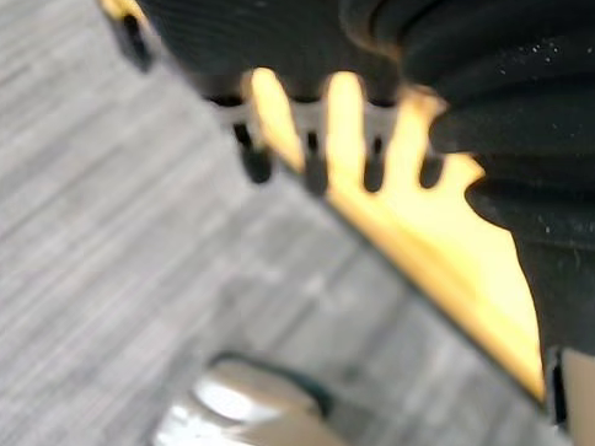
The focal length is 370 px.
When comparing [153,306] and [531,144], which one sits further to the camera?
[153,306]

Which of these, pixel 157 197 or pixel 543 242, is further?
pixel 157 197

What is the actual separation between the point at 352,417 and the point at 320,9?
0.54 meters

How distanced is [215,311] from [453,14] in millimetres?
510

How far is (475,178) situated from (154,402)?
1.715 ft

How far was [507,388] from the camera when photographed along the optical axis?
1.804 feet

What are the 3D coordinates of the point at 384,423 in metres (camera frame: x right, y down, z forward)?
(0.127, 0.294, 0.509)

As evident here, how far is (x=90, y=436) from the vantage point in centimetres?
45.7

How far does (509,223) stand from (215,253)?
1.662 ft

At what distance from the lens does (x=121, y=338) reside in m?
0.50

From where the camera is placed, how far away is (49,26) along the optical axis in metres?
0.59

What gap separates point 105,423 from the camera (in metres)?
0.46

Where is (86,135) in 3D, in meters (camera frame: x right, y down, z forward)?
(-0.291, -0.118, 0.560)

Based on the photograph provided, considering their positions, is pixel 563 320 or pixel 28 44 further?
pixel 28 44

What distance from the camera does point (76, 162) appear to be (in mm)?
549

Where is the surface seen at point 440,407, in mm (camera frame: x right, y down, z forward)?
(220, 282, 527)

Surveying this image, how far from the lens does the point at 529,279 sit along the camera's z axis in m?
0.07

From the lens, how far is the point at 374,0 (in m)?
0.07

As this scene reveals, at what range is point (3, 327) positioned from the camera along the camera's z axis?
48.0 centimetres

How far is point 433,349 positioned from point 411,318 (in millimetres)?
60

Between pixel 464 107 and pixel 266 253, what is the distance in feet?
1.65
